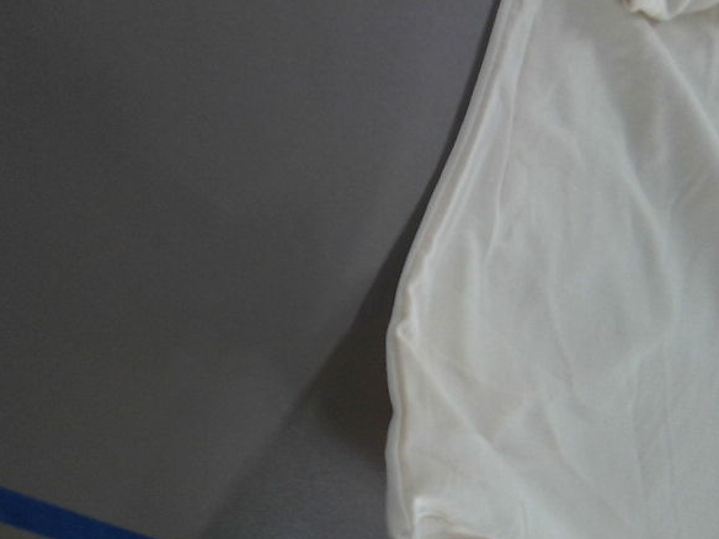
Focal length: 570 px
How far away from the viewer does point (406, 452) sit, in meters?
0.195 meters
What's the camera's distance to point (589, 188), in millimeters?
229 millimeters
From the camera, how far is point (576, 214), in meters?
0.229 meters
